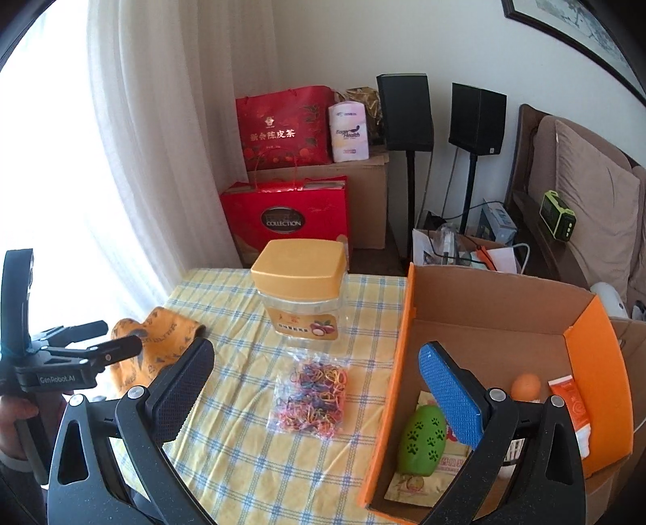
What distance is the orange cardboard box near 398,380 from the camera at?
16.4 cm.
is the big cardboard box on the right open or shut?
Open
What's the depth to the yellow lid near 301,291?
23.3 cm.
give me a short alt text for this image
Gripper over a cluttered table by a curtained window
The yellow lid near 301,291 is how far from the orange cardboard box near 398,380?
11.9 cm.
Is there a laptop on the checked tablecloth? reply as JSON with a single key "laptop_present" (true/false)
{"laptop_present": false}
